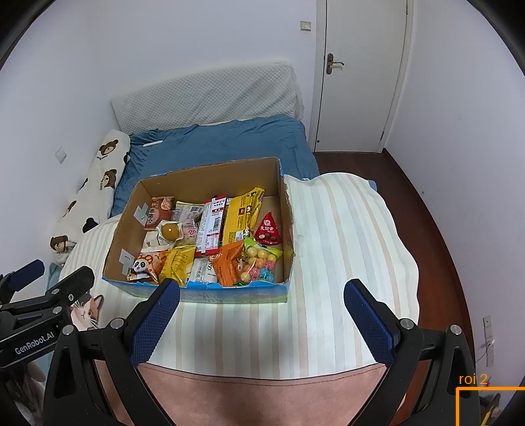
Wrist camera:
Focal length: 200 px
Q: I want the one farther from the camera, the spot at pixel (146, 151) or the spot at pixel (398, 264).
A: spot at pixel (146, 151)
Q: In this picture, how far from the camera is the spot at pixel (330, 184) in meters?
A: 0.46
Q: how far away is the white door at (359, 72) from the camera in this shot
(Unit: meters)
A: 1.19
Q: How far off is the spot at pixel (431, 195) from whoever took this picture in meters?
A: 1.29
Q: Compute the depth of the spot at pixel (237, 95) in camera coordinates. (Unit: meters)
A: 1.30
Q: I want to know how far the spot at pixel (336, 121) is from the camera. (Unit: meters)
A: 1.63
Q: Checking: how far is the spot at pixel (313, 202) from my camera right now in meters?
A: 0.43
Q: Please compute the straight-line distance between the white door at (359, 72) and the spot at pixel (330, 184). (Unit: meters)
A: 1.51
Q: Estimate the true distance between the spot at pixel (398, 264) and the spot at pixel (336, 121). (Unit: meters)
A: 1.71
